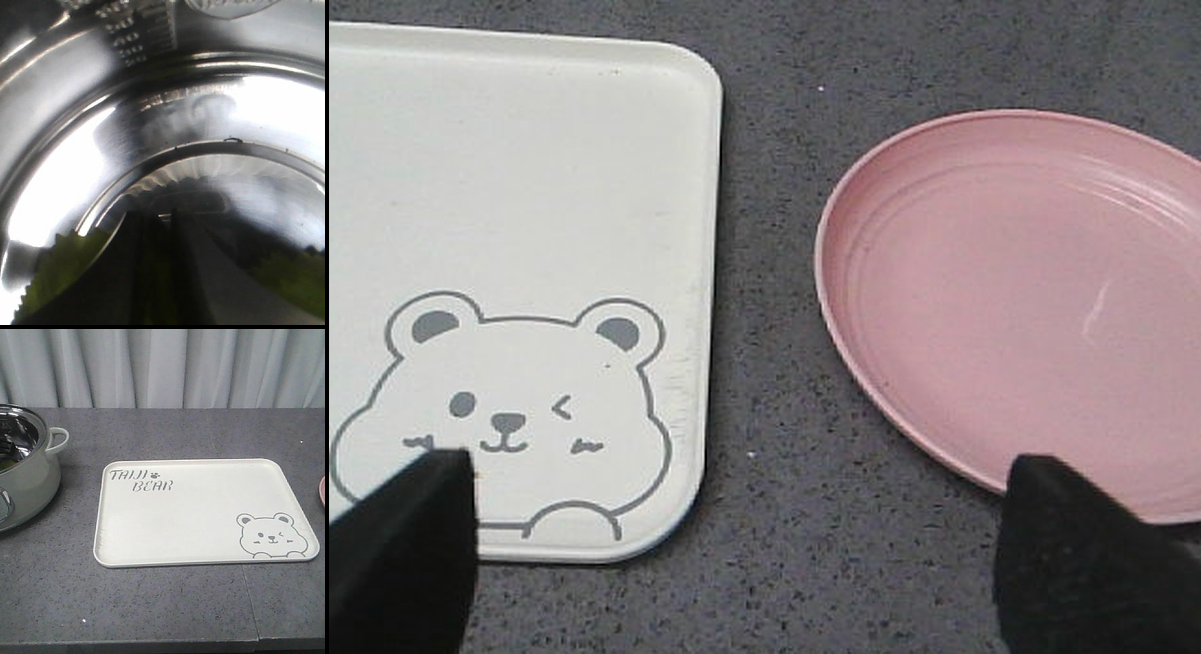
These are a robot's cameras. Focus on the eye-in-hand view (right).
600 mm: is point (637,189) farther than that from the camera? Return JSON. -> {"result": false}
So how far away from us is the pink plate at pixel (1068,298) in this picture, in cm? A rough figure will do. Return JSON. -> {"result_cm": 38}
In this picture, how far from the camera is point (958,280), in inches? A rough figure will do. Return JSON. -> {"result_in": 15}
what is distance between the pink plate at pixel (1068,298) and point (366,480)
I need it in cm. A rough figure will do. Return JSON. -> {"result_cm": 27}
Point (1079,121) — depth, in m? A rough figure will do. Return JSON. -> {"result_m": 0.42}
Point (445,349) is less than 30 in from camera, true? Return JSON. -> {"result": true}
